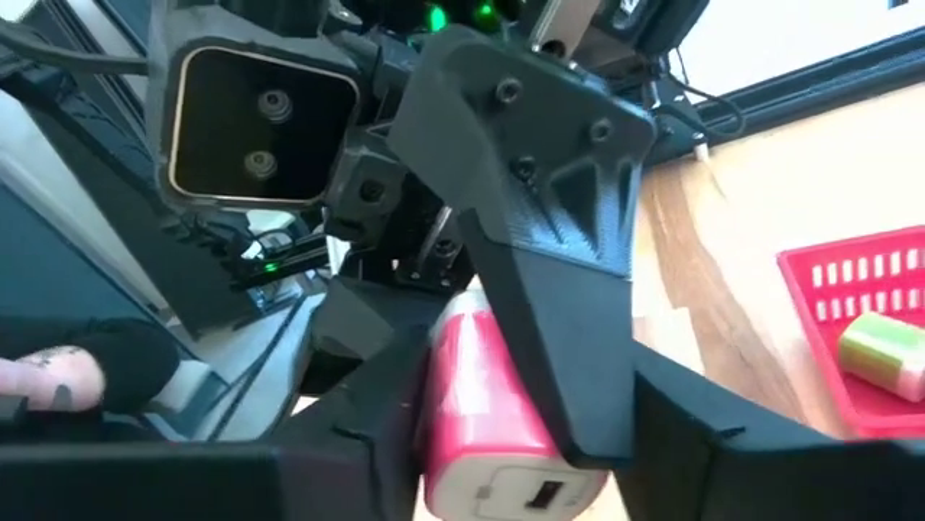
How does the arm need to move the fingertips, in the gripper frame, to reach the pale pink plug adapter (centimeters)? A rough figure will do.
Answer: 1 centimetre to the left / 0 centimetres down / 4 centimetres back
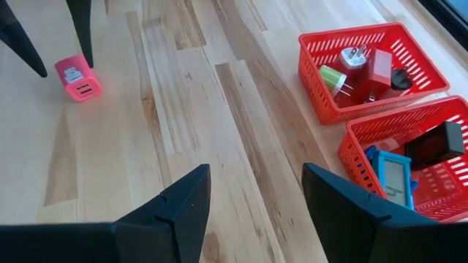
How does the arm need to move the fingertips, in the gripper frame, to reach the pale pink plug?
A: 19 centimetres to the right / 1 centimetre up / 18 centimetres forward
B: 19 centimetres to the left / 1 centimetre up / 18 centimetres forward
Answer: B
